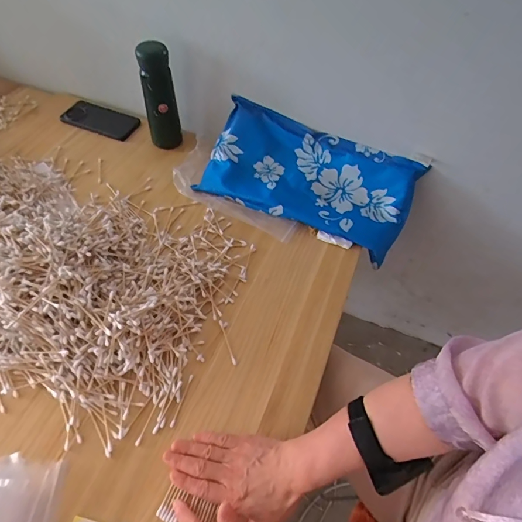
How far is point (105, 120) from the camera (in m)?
0.75
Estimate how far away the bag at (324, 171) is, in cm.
66.2
